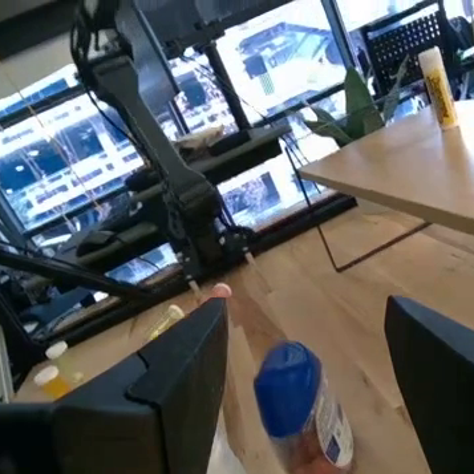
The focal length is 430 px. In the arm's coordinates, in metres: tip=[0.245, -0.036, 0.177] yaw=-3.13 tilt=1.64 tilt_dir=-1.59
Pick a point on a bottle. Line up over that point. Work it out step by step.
Bottle: at (300, 412)
Where the gripper would land: below the picture
Error right in the picture ≈ -0.042 m
Error up in the picture ≈ 0.117 m
Picture right, in the arm's axes = (cos(yaw), sin(yaw)) = (cos(-3.13), sin(-3.13)) = (-1.000, -0.012)
Picture up, in the arm's axes = (-sin(yaw), cos(yaw)) = (0.012, -1.000)
Move = error right · picture right + error up · picture up = -0.042 · (-1.000, -0.012) + 0.117 · (0.012, -1.000) = (0.043, -0.116) m
New position = tip + move = (0.245, -0.036) + (0.043, -0.116) = (0.288, -0.152) m
Distance to move = √(0.043² + (-0.116)²) = 0.124 m
Lined up before the move (within 0.02 m)? 0.124 ≥ 0.02, so no
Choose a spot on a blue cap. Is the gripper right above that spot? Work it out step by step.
Blue cap: at (286, 385)
Where the gripper would land: below the picture
Error right in the picture ≈ -0.045 m
Error up in the picture ≈ 0.126 m
Picture right, in the arm's axes = (cos(yaw), sin(yaw)) = (cos(-3.13), sin(-3.13)) = (-1.000, -0.012)
Picture up, in the arm's axes = (-sin(yaw), cos(yaw)) = (0.012, -1.000)
Move = error right · picture right + error up · picture up = -0.045 · (-1.000, -0.012) + 0.126 · (0.012, -1.000) = (0.047, -0.125) m
New position = tip + move = (0.245, -0.036) + (0.047, -0.125) = (0.292, -0.161) m
Distance to move = √(0.047² + (-0.125)²) = 0.134 m
Lined up (within 0.02 m)? 0.134 ≥ 0.02, so no
